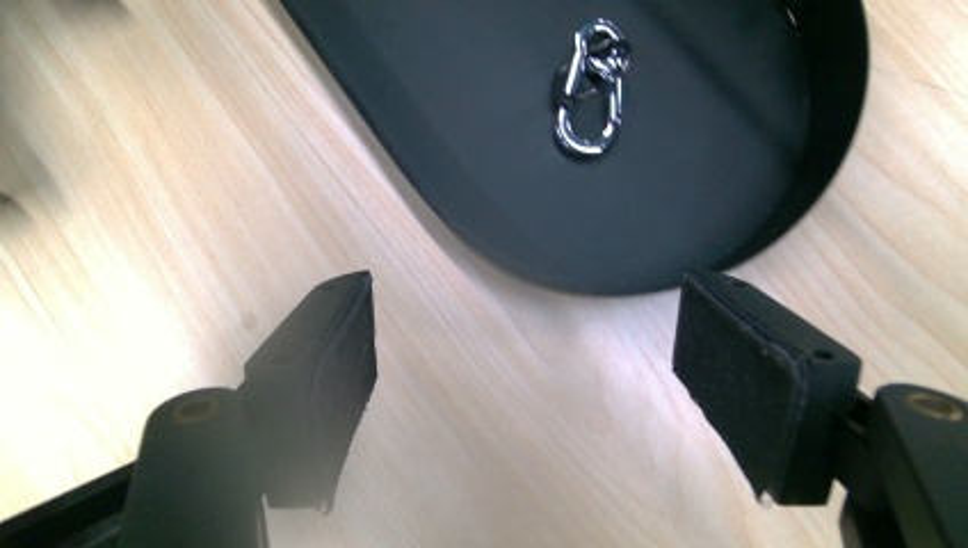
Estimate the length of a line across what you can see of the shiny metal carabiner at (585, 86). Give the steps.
Real size ≈ 2.5 cm
Endpoints: (557, 83), (622, 92)
Size in the image = sqrt((622 - 557)^2 + (92 - 83)^2) = 66 px
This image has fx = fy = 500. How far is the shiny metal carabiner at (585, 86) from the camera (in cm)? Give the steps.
Depth = focal length * real size / size in the image = 500 * 2.5 / 66 = 18.9 cm
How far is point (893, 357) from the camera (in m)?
0.17
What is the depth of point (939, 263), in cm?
17.7
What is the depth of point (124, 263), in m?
0.19
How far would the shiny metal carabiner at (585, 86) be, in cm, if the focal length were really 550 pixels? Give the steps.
Depth = focal length * real size / size in the image = 550 * 2.5 / 66 = 20.8 cm
